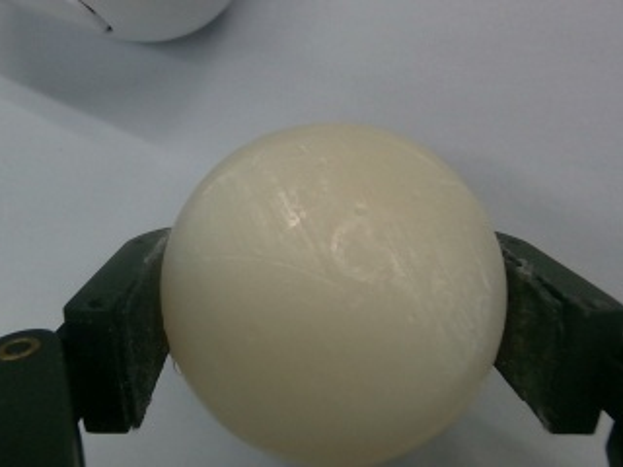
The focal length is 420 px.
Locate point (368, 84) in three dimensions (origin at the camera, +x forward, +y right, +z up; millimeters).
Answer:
(147, 20, 51)

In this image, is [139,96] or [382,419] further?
[139,96]

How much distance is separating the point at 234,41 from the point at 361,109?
2.23 inches

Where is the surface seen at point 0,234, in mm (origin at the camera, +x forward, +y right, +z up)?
(146, -112, 0)

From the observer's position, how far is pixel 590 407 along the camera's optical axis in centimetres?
7.1

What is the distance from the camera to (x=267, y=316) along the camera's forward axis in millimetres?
72

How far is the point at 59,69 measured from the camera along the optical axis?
164mm

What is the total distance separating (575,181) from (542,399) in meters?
0.082

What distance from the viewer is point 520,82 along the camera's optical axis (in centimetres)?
14.1

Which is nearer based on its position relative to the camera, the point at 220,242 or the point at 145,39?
the point at 220,242

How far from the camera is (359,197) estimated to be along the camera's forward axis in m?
0.074

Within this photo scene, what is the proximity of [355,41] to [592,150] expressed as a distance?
0.085 meters

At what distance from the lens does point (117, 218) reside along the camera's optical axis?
5.62 inches

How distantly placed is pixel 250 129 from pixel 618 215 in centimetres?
11.6

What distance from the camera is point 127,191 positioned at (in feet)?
0.476

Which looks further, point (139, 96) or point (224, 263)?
point (139, 96)

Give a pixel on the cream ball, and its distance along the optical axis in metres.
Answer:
(333,292), 0.070 metres

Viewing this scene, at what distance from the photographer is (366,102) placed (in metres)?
0.145
